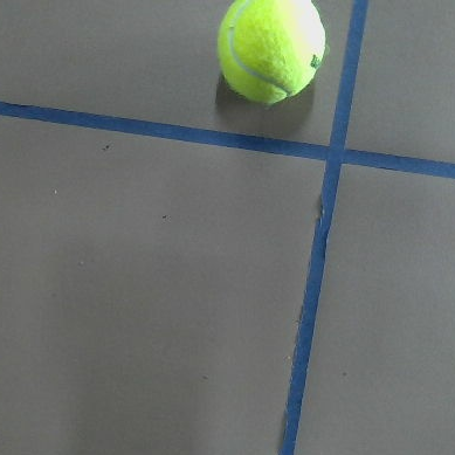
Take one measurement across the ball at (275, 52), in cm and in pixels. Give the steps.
Physical span: about 6.4 cm
Endpoints: (218, 52), (323, 52)
Span in the image = 323 - 218 = 105 px
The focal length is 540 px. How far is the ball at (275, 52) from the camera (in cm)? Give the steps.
Distance from the camera = focal length * physical span / span in the image = 540 * 6.4 / 105 = 32.9 cm
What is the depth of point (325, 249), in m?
0.370
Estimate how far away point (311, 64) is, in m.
0.329
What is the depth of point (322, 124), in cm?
37.3
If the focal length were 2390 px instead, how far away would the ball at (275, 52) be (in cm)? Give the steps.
Distance from the camera = focal length * physical span / span in the image = 2390 * 6.4 / 105 = 145.7 cm
